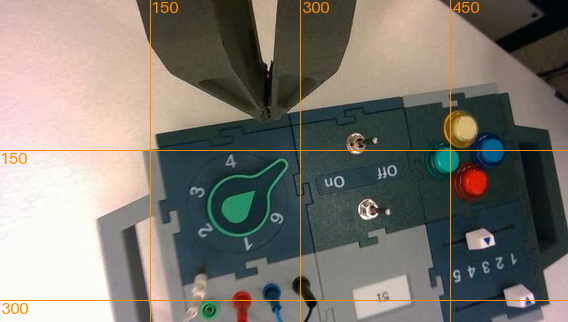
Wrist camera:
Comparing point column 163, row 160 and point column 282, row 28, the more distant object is point column 163, row 160.
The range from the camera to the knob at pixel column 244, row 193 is 19.4 cm.
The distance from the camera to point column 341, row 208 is 22.8 cm.
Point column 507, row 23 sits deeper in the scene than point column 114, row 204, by 23.8 cm.
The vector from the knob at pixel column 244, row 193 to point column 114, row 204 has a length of 16.4 cm.
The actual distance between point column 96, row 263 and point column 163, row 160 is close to 15.2 cm.
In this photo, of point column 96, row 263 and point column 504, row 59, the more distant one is point column 504, row 59.
